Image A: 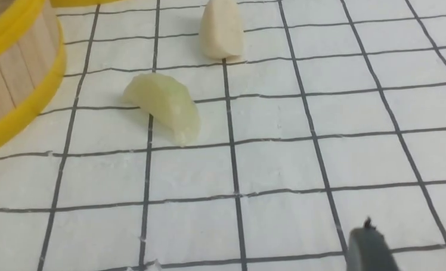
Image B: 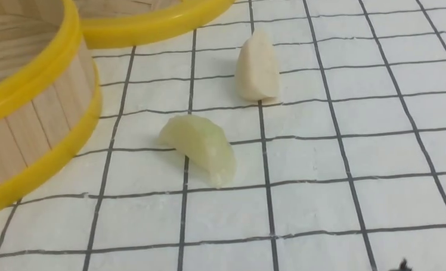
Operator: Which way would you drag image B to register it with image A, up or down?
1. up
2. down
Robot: 1.
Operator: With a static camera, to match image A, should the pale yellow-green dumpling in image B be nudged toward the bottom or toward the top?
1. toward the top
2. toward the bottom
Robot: 1.
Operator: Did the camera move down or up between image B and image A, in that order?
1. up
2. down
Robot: 2.
